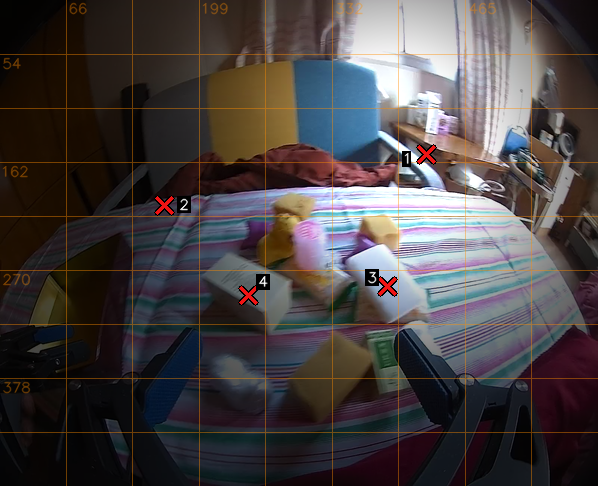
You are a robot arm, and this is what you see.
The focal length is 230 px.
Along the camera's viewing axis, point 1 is 870mm out.
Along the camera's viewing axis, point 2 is 508mm out.
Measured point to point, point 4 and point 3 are 160mm apart.
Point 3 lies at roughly 259mm from the camera.
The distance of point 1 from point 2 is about 1075mm.
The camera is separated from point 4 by 245mm.
